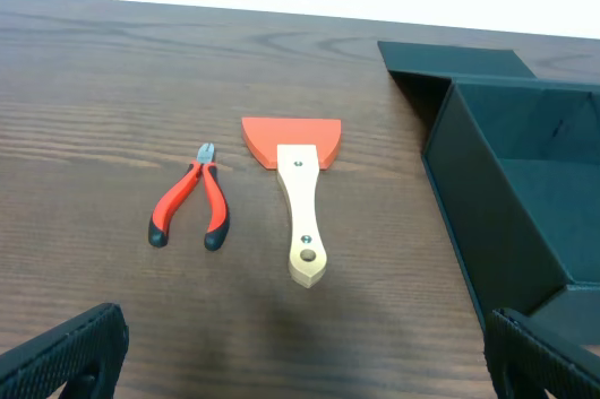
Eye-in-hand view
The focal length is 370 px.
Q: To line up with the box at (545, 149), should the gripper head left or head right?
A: right
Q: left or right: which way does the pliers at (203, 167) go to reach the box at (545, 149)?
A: right
